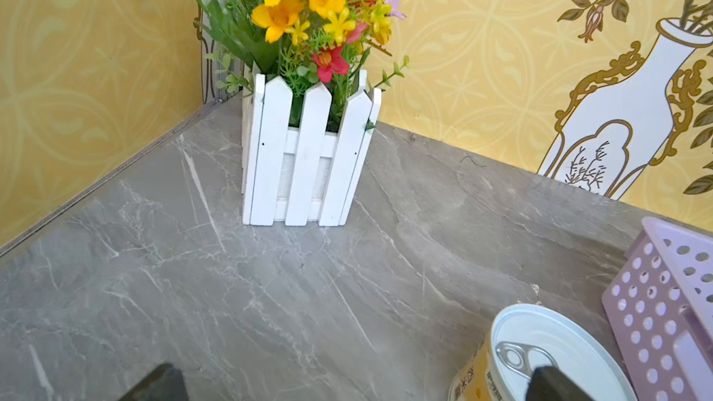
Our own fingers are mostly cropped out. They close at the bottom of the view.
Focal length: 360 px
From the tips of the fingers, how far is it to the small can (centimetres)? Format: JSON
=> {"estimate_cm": 14.6}
